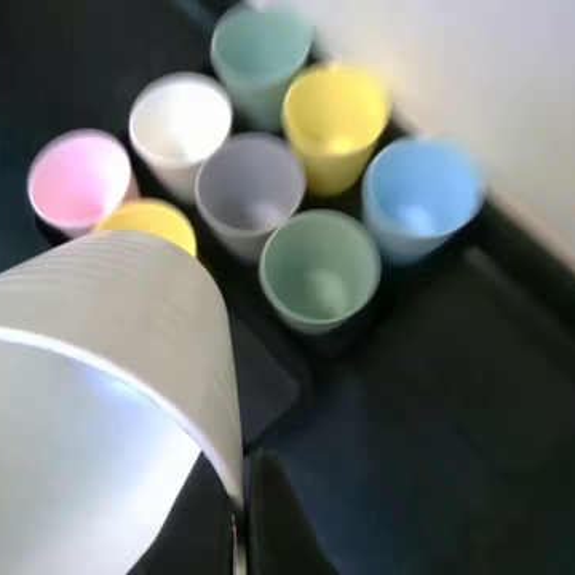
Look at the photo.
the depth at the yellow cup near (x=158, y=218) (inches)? 15.1 inches.
